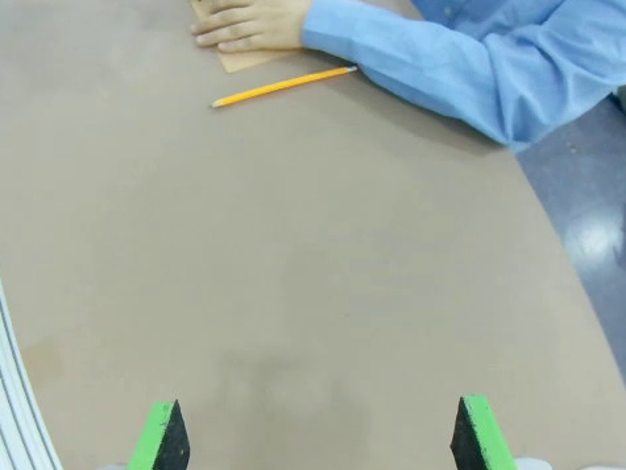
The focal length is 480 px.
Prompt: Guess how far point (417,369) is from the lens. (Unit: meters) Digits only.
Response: 0.451

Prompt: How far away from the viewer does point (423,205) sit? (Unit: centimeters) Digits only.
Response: 50.9

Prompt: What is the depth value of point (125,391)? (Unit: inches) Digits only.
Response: 16.2

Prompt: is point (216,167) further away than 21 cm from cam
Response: Yes

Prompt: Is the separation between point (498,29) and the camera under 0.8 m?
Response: Yes

